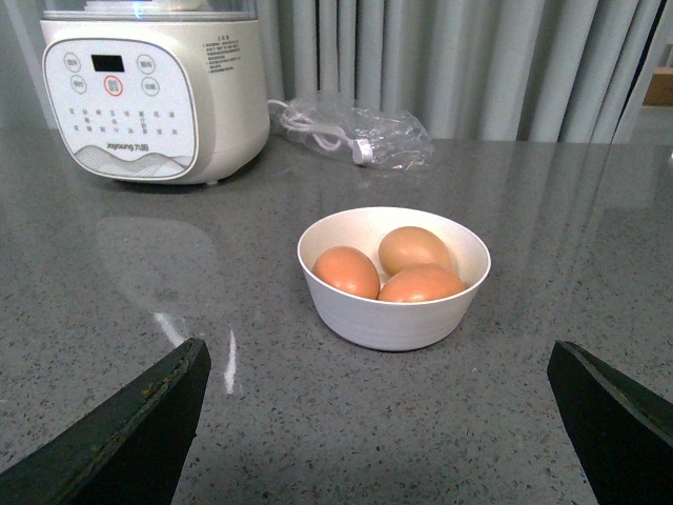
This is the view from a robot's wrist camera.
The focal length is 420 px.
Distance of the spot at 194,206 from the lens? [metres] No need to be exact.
Around 0.44 m.
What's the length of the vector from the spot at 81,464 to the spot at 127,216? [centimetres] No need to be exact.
Around 40 cm.
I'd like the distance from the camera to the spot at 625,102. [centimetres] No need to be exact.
Around 64 cm.
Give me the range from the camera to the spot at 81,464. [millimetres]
Around 61 mm.
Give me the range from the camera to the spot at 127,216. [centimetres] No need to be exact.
Around 42 cm.
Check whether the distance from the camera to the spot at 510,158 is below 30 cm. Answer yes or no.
No.
